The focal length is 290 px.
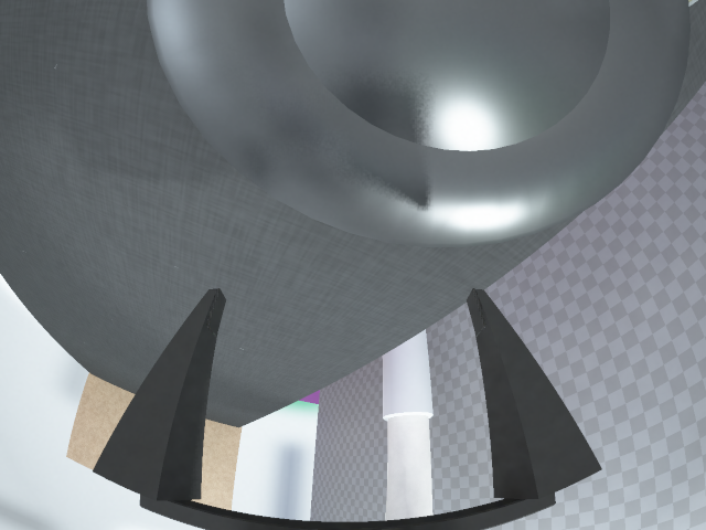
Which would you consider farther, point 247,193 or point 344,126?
point 247,193

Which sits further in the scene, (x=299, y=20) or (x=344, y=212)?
(x=344, y=212)

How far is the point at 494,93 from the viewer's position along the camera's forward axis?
3.47 inches

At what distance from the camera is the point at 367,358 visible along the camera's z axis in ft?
0.933

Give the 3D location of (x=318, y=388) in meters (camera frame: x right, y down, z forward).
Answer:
(-0.049, 0.173, 0.378)

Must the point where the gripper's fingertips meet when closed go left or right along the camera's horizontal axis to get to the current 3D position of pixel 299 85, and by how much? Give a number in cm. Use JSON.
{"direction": "left", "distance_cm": 1.7}

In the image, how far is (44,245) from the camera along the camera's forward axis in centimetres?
16.9

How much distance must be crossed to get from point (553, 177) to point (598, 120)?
0.037 metres

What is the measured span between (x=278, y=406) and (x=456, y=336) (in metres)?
0.422

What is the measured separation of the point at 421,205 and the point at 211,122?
3.76 inches

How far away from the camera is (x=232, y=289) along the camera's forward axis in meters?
0.201

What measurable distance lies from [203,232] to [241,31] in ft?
0.386

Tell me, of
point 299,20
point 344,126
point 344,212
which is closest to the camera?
point 299,20

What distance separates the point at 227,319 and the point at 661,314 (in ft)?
1.802

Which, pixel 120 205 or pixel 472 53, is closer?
pixel 472 53

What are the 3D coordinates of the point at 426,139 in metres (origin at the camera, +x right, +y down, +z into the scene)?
(0.030, -0.051, 0.107)

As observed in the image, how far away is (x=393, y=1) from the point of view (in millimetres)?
66

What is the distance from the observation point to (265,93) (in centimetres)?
8.8

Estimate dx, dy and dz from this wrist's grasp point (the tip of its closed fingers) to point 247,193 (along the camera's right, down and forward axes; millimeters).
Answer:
(-51, -47, 32)

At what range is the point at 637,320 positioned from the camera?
0.269 m

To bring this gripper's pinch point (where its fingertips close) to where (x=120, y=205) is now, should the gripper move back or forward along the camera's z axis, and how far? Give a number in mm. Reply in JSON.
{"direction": "forward", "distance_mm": 35}

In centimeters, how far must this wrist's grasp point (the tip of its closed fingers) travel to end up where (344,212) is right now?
4.1

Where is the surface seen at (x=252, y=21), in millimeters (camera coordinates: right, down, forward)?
(-34, -83, 68)

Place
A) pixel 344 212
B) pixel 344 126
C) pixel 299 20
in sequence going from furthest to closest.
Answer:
pixel 344 212 > pixel 344 126 > pixel 299 20

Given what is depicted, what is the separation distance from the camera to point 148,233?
0.158 meters

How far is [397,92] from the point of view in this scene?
93 millimetres

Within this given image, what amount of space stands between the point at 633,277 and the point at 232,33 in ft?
1.748
